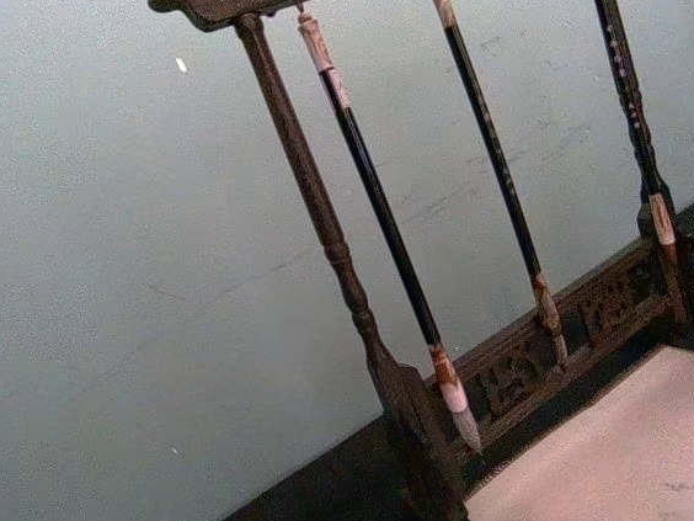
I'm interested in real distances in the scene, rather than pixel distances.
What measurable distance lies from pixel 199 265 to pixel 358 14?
9.69 inches

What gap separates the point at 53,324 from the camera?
0.362 meters

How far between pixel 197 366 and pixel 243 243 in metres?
0.112

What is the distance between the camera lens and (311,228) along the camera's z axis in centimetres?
42.3

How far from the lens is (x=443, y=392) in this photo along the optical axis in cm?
29.8

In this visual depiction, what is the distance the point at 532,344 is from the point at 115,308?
1.030 ft

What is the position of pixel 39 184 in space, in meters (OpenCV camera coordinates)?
(-0.222, -0.055, 0.342)

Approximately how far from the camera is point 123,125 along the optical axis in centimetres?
35.4

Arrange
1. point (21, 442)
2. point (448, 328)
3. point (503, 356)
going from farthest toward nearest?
point (448, 328)
point (21, 442)
point (503, 356)

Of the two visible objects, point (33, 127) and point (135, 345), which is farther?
point (135, 345)

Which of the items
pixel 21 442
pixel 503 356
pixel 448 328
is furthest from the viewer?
pixel 448 328

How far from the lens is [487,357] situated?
1.079ft

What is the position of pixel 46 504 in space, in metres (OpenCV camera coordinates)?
(-0.244, 0.198, 0.386)

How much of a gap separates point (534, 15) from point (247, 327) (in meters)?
0.395

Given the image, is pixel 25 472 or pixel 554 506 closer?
pixel 554 506

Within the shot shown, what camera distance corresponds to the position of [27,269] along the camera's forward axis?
1.146 feet

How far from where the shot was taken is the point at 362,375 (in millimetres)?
465

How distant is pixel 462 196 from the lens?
469mm

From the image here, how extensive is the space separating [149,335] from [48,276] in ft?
0.285

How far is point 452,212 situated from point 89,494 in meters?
0.403

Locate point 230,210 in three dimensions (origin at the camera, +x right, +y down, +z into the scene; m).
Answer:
(-0.095, -0.041, 0.394)

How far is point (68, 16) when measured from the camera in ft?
1.078
